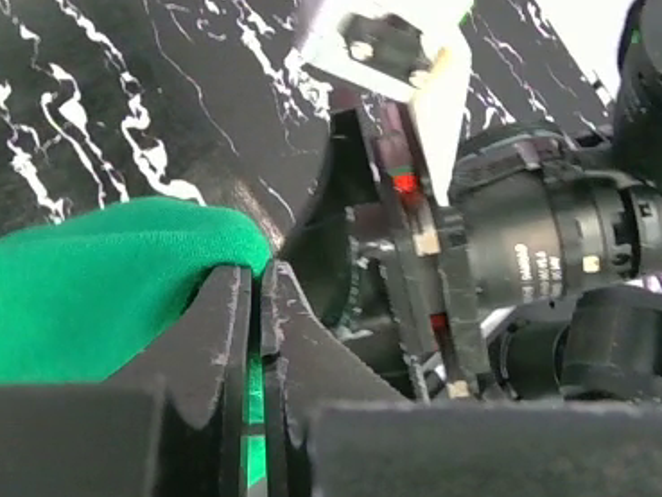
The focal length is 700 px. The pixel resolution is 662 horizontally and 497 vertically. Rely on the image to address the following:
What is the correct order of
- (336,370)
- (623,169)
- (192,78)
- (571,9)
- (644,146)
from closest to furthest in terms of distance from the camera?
(336,370), (644,146), (623,169), (192,78), (571,9)

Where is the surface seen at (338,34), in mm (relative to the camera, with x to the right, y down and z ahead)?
(2, -60, 194)

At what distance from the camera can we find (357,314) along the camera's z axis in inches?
9.32

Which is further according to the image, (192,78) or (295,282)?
(192,78)

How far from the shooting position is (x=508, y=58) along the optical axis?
622mm

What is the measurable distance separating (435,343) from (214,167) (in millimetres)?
281

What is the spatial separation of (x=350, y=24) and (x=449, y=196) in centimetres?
7.9

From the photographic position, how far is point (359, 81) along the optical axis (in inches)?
7.96

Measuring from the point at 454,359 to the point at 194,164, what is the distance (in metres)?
0.28

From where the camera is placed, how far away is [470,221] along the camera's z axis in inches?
9.58

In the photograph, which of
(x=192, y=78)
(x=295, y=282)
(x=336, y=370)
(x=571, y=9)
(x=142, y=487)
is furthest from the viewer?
(x=571, y=9)

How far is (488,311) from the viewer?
0.26 metres

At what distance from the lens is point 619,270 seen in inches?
9.74

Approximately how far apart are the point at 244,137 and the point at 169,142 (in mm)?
56

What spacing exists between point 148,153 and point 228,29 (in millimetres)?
117

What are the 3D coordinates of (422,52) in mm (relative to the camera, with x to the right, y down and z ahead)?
(26, -56, 198)

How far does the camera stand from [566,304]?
0.59 m

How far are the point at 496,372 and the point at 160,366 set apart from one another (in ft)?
1.63

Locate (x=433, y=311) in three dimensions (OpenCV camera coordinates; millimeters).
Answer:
(34, 20, 241)

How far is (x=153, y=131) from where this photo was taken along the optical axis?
0.47 metres

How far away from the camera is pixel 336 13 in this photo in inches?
7.49

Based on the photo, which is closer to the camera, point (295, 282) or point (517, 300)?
point (295, 282)

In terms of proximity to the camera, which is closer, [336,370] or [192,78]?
[336,370]
